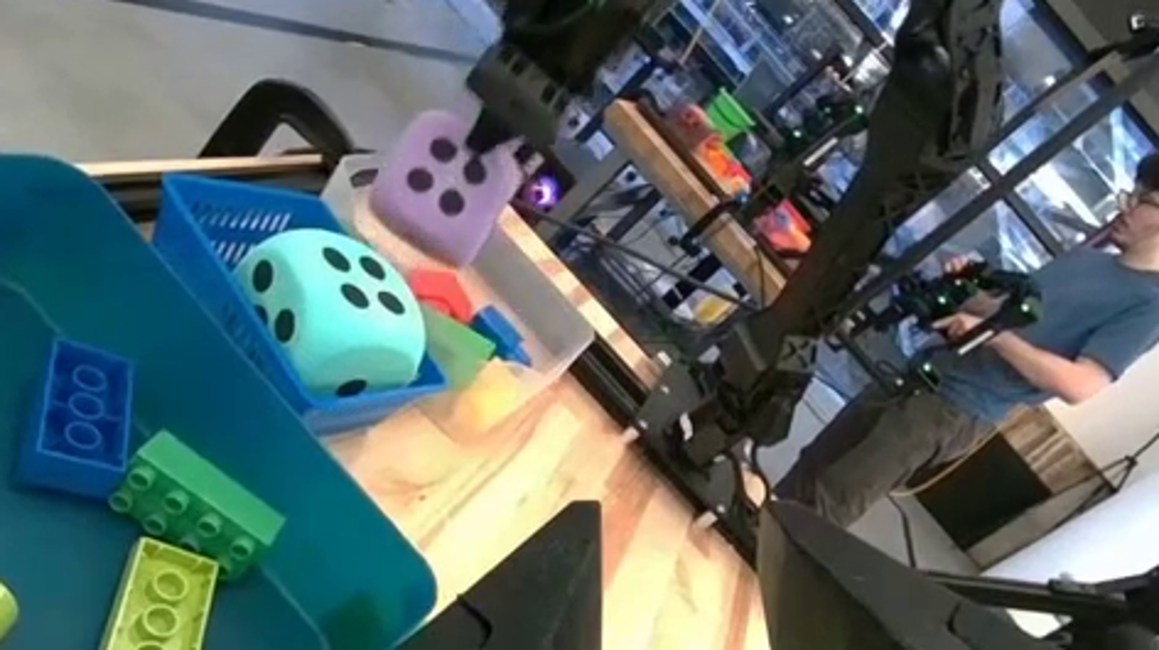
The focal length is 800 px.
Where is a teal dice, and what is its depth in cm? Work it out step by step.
Position in the image: (332, 300)
Edges: (286, 232), (391, 386)
Size in pixels = √((391 − 286)² + (386 − 232)²) = 186 px
Physical size ≈ 9.6 cm
Depth = focal length × physical size ÷ size in pixels = 800 × 9.6 ÷ 186 = 41.3 cm
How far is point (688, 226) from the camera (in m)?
1.926
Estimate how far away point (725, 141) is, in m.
2.320
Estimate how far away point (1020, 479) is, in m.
4.541
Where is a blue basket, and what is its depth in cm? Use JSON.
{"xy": [224, 217], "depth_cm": 44.4}
